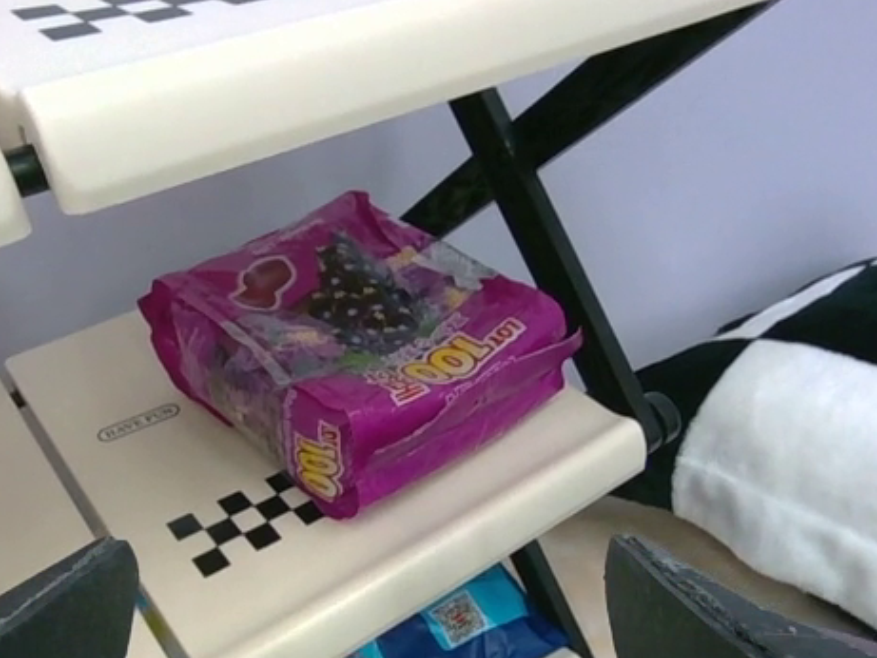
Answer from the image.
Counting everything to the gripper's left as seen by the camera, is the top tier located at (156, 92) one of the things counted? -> yes
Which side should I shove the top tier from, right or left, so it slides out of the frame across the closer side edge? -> right
